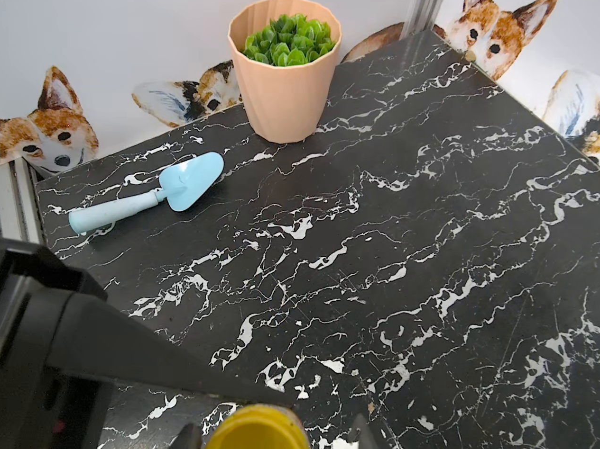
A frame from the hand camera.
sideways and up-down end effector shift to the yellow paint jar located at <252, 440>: Left 0.3 inches, then up 0.3 inches
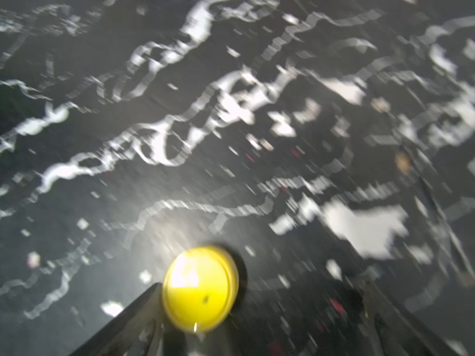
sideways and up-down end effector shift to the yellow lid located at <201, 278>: Left 1.0 inches, then up 0.9 inches
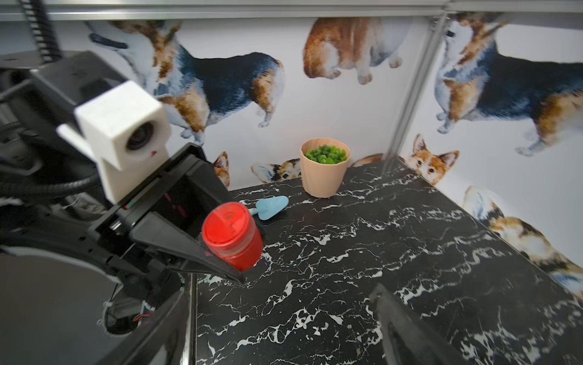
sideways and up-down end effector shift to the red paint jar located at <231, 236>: Left 1.3 inches, then up 0.3 inches
